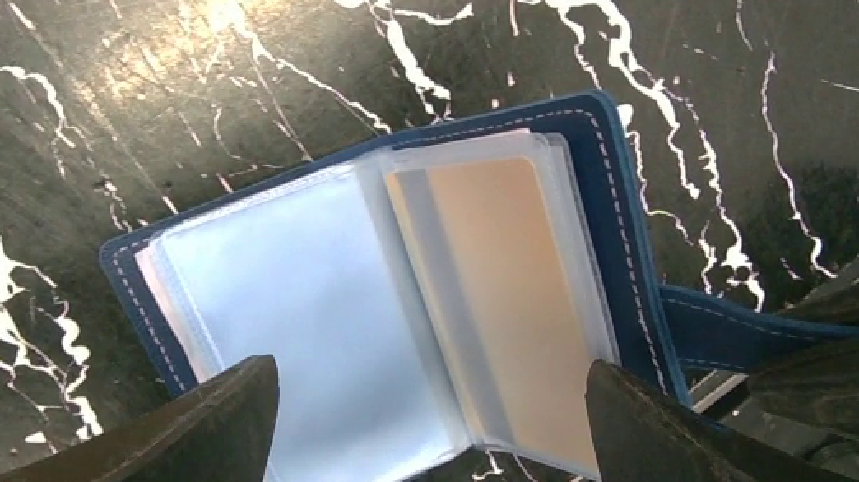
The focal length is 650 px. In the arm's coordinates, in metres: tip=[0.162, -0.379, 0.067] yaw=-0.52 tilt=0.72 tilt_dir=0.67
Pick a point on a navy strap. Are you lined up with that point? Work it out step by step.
Navy strap: at (716, 333)
Where the gripper would land, going straight down: (389, 332)
Offset right in the picture ~ 0.044 m
Offset up in the picture ~ 0.017 m
Picture right, in the arm's axes = (cos(yaw), sin(yaw)) = (cos(-0.52), sin(-0.52)) = (0.868, -0.497)
Picture up, in the arm's axes = (-sin(yaw), cos(yaw)) = (0.497, 0.868)
Move = offset right * picture right + offset up * picture up = 0.044 * (0.868, -0.497) + 0.017 * (0.497, 0.868) = (0.047, -0.007) m
Target = tip + move = (0.162, -0.379) + (0.047, -0.007) = (0.209, -0.386) m
Distance to move = sqrt(0.047**2 + (-0.007)**2) = 0.048 m
Lined up (within 0.02 m)? 0.048 >= 0.02, so no
